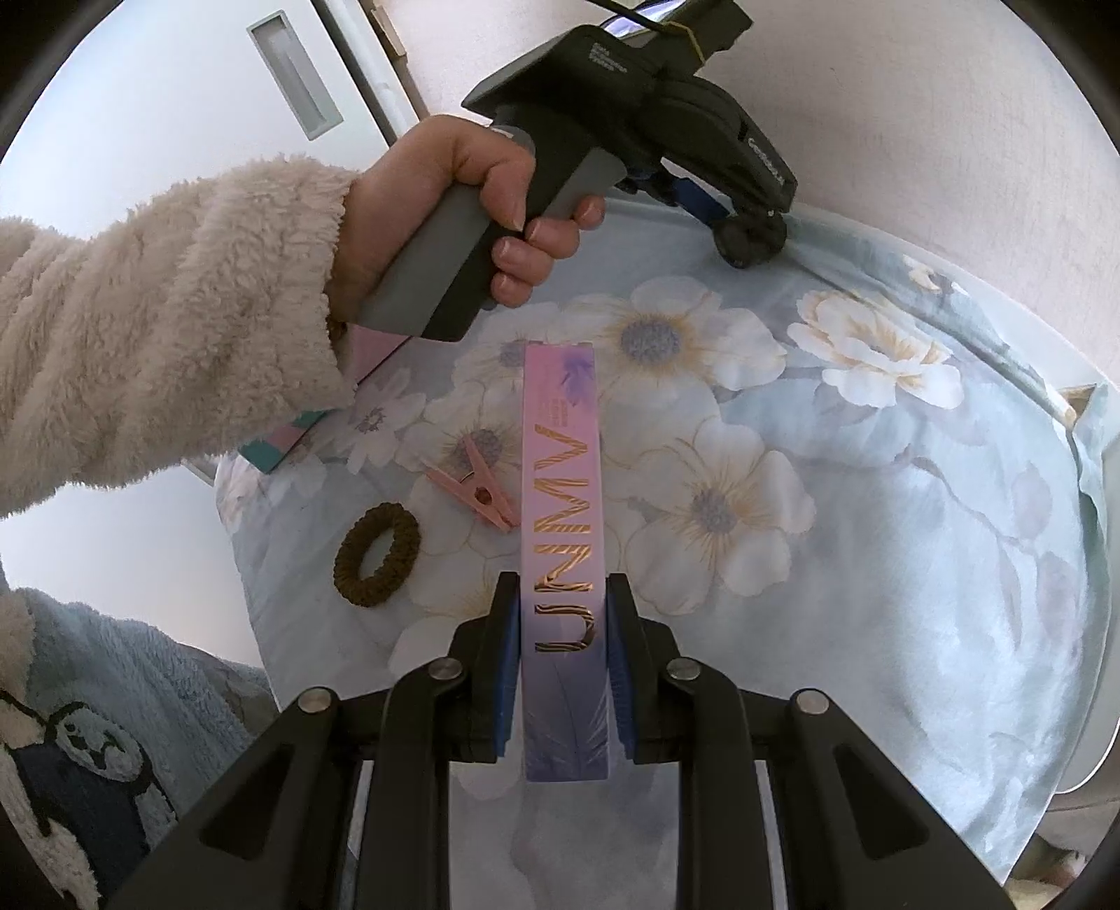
**Width of the long pink-and-lilac UNNY box please.**
0.9 in

**Looking at this photo, what's the depth of the floral cloth?**
4.7 in

**Any idea how far the floral cloth seen at column 873, row 561 is from the pink clothespin seen at column 479, row 491?**
6.2 in

**Depth estimate for the long pink-and-lilac UNNY box, please.**
4.7 in

